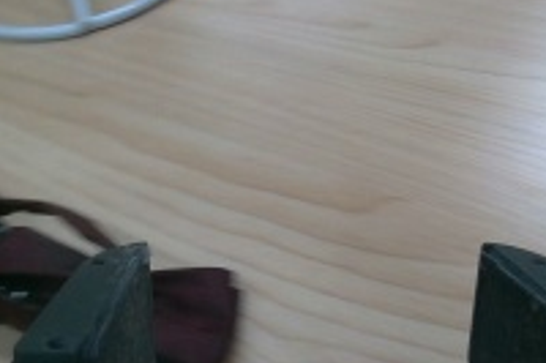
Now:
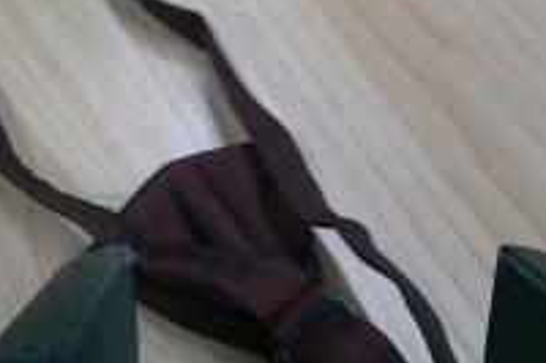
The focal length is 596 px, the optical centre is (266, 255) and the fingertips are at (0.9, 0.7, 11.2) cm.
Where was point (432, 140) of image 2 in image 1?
[95, 150]
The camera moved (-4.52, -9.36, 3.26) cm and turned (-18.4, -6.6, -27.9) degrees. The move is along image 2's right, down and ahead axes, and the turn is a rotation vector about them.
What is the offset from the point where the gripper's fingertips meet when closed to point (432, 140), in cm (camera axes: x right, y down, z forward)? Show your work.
In image 1: (95, 150)
Lens distortion: small
With the camera's turn undone = (95, 150) rotated by (18.4, 6.6, 27.9) degrees = (273, -117)
Shift in y = -117 − 140 = -257 px
Pixels from centre = -117 − 255 = -372 px
Depth = (focal length × move down − pixels from centre × move ahead) ÷ shift = (596 × (-9.36) − (-372) × 3.26) ÷ (-257) = (-5578.56 − (-1212.72)) ÷ (-257) = -4365.84 ÷ (-257) = 17.0 cm
Right of the camera = (x − centre x) × depth ÷ focal length = (432 − 266) × 17.0 ÷ 596 = 4.7 cm
Down from the camera = (y − centre y) × depth ÷ focal length = (140 − 255) × 17.0 ÷ 596 = -3.3 cm
From the fingertips = (right, down, depth) − fingertips = (4.7, -3.3, 17.0) − (0.9, 0.7, 11.2) = (3.8, -4.0, 5.8) cm
If I closed now, would that point be between the fingertips? no
